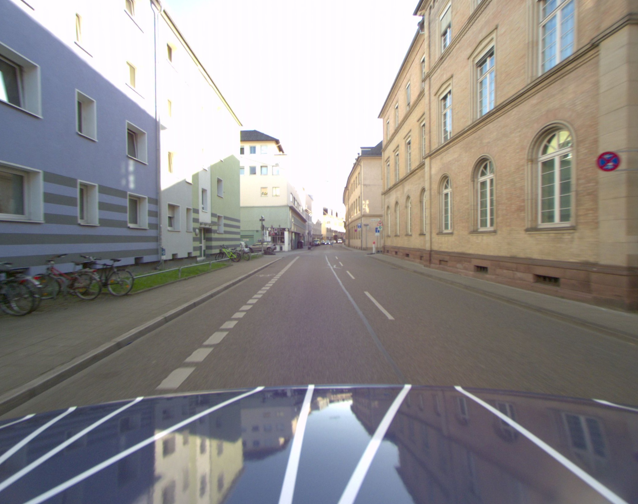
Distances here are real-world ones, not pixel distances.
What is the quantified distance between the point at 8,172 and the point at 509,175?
13.9 meters

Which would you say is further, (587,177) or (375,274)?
(375,274)

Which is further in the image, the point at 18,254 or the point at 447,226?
the point at 447,226

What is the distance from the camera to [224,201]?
853 inches

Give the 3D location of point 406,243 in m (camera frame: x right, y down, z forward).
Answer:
(6.21, -0.61, 20.61)

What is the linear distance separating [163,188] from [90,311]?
833 cm

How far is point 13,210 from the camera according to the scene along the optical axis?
716cm

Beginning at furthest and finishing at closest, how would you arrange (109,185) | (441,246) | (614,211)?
1. (441,246)
2. (109,185)
3. (614,211)

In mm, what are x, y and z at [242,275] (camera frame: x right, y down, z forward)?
(-3669, 1087, 13579)

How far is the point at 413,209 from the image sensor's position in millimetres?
18831

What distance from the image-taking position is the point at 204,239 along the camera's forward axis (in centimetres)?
1891

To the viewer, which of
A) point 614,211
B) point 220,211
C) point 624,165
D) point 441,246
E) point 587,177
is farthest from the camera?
point 220,211

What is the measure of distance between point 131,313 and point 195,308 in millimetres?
1381

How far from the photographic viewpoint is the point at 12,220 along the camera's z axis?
273 inches

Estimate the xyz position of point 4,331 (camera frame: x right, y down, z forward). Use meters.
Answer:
(-5.59, 1.41, 4.96)

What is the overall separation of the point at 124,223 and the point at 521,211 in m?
13.6

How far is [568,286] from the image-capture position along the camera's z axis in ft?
24.0

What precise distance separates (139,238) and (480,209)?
44.8 ft

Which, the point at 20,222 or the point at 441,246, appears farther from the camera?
the point at 441,246

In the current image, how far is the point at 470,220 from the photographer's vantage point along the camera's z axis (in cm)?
1148

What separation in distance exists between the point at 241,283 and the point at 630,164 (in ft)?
37.8

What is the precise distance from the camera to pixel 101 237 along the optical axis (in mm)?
9421

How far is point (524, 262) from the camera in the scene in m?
8.80
